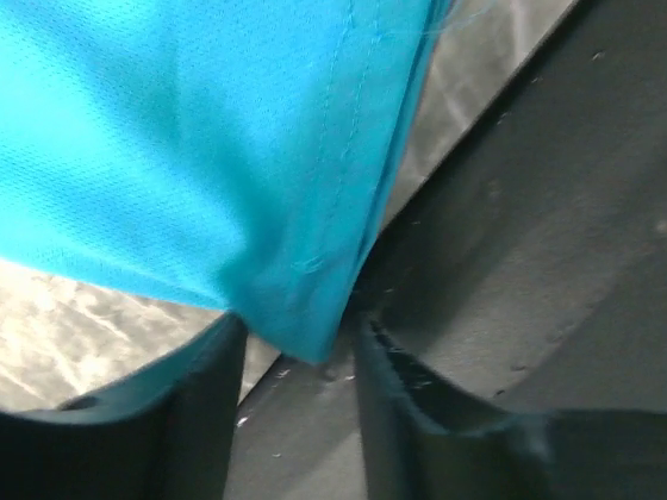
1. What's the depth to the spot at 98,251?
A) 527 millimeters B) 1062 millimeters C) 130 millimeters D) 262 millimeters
C)
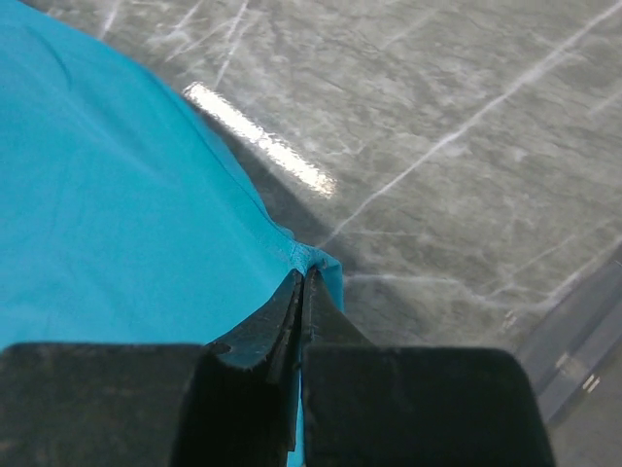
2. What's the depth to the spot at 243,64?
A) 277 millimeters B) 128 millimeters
A)
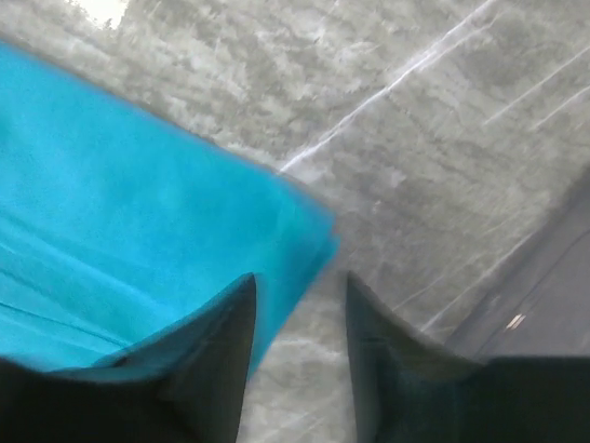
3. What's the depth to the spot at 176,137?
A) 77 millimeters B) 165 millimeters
B)
